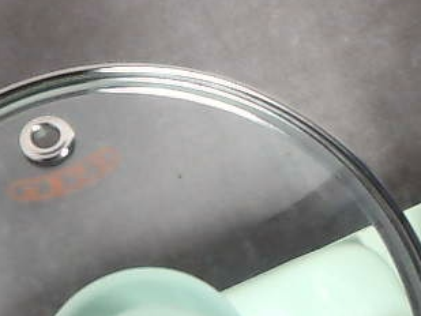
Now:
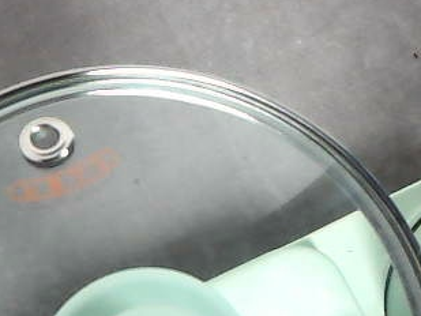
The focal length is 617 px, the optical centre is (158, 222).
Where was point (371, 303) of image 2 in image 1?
hidden
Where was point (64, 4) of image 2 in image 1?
out of view
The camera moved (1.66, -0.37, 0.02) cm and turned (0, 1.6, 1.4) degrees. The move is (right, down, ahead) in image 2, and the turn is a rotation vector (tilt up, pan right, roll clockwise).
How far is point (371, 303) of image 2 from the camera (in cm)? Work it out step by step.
Match in image 1: hidden, so can't triangulate
Depth ≈ 34.6 cm
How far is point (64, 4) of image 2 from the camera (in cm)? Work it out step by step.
Match in image 1: out of view, so can't triangulate
Depth ≈ 44.2 cm
